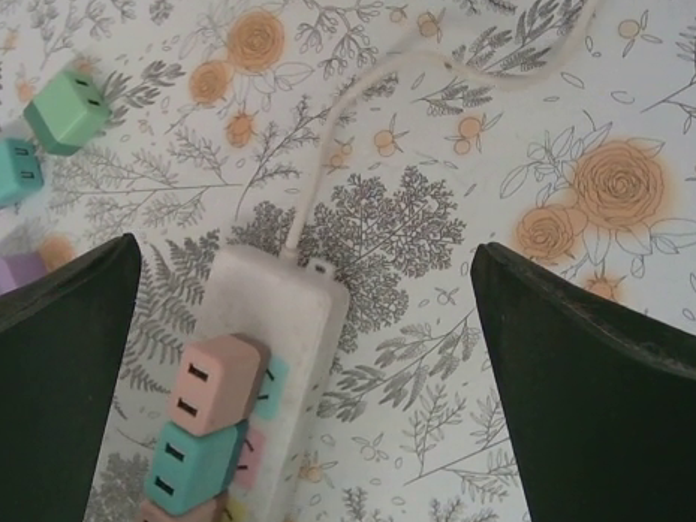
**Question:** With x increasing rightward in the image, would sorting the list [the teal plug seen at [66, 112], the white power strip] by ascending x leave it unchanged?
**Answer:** yes

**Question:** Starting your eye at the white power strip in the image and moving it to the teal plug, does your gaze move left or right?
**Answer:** left

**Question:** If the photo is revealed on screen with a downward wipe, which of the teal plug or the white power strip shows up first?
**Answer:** the teal plug

